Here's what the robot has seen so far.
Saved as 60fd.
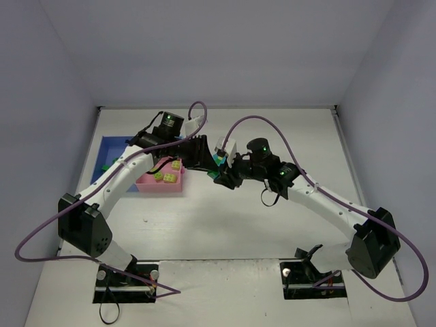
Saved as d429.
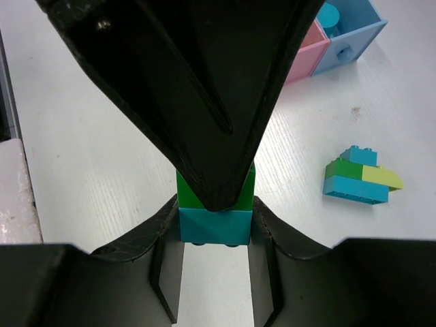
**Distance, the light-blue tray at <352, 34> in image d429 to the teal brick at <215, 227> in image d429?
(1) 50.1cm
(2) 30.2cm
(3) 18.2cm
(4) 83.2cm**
2

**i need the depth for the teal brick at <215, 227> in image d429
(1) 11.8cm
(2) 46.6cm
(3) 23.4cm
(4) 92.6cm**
1

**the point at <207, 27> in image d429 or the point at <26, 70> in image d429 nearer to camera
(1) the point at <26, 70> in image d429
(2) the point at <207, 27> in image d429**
2

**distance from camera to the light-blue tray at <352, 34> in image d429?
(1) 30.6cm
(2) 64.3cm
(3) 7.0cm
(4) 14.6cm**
1

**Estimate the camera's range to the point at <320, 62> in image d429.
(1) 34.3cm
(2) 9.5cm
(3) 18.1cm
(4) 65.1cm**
1

